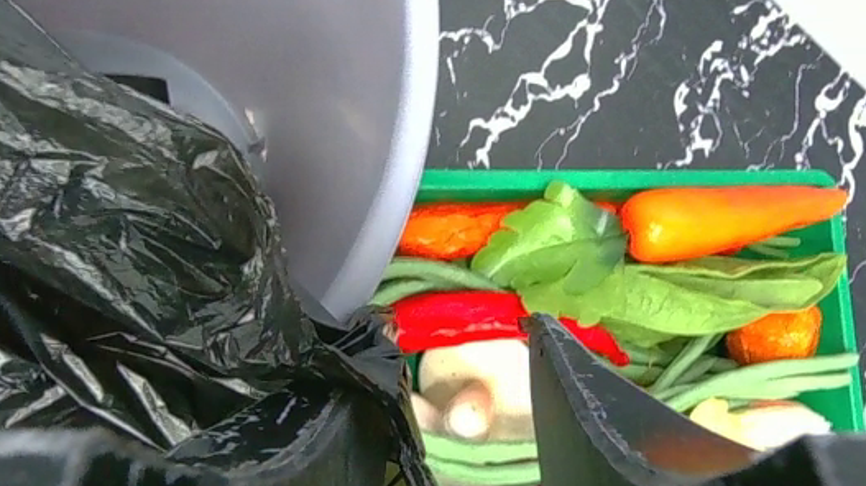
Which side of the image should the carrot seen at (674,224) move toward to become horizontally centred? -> left
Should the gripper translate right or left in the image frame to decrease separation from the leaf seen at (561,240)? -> right
